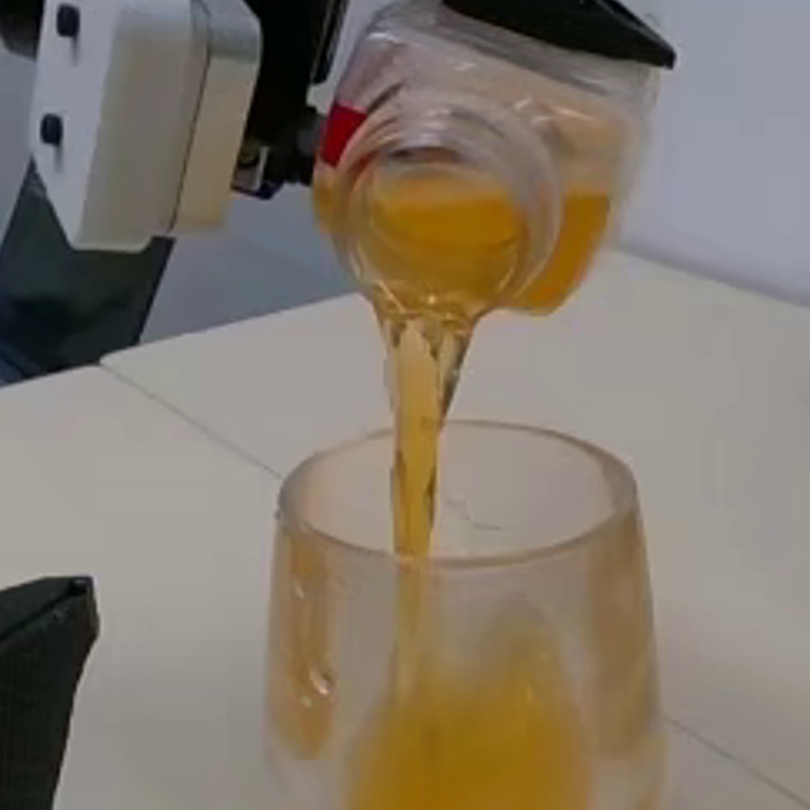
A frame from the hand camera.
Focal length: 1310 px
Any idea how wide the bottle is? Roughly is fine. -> 0.06 metres
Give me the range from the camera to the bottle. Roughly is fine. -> 0.23 metres
